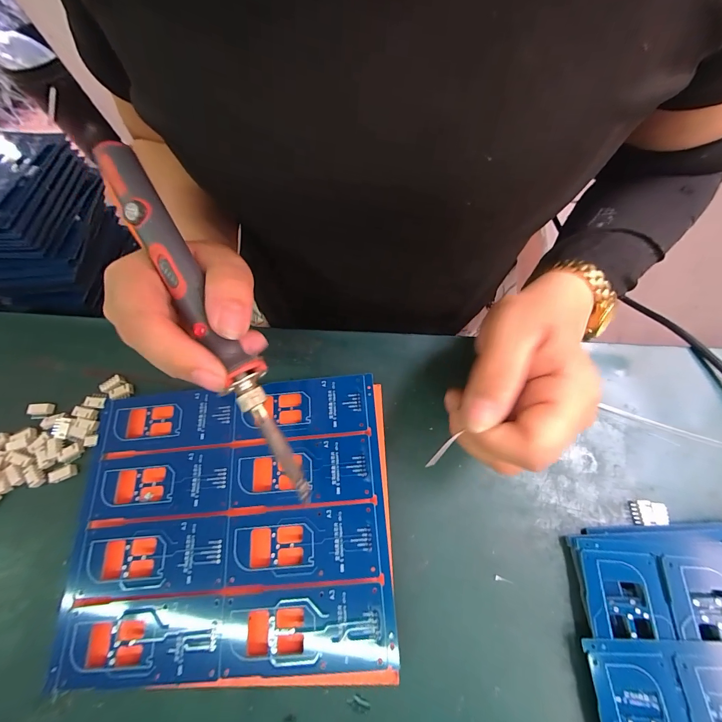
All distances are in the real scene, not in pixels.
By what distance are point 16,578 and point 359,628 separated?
0.234 meters

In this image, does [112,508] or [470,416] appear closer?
[470,416]

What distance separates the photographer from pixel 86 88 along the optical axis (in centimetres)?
120.8

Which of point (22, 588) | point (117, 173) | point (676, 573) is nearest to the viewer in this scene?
point (117, 173)

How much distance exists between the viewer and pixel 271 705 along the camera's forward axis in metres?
0.184

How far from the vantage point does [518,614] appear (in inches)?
7.47

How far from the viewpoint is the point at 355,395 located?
0.219 meters

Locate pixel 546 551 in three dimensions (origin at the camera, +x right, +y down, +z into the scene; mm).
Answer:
(115, 118, 203)

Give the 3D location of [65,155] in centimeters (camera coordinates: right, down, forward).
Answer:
(-49.1, -34.1, 54.3)

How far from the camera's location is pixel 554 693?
176 mm

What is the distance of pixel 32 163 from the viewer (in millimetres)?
505

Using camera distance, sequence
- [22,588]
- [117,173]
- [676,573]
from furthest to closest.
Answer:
[22,588] > [676,573] > [117,173]

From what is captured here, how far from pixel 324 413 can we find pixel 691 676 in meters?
0.232

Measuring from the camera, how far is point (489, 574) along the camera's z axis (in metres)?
0.199

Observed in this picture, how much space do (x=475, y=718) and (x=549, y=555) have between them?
94mm

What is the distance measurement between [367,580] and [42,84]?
7.106 ft

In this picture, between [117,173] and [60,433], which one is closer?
[117,173]

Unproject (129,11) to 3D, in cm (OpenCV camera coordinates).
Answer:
(-11.2, -16.9, 15.8)

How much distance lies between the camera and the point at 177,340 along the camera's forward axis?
14.1cm

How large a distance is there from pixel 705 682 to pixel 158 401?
1.131 ft

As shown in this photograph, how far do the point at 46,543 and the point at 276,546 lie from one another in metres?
0.170

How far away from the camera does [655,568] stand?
182 mm

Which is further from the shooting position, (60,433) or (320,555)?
(60,433)
